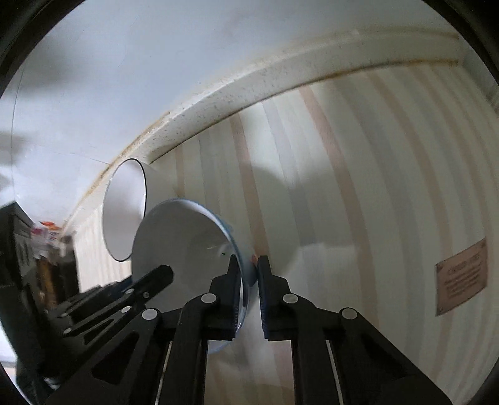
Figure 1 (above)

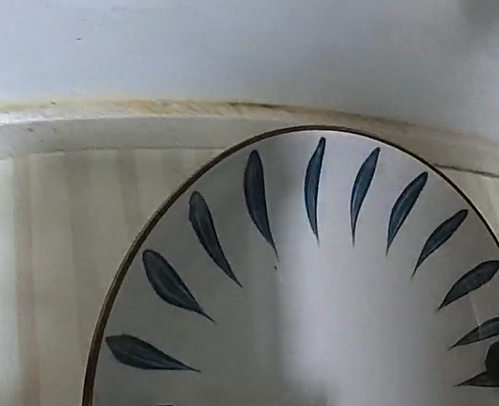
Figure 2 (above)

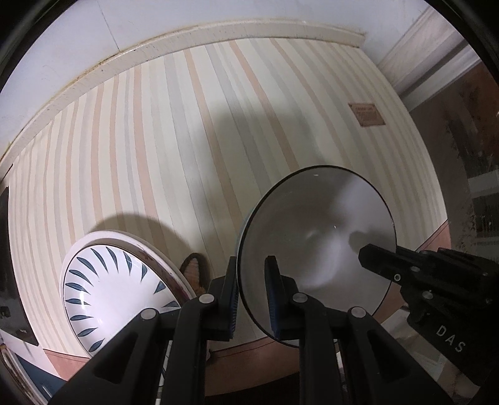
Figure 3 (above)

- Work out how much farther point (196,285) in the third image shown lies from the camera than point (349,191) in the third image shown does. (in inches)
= 2.5
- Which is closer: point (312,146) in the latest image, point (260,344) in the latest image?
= point (260,344) in the latest image
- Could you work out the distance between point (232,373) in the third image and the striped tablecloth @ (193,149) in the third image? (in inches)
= 11.8
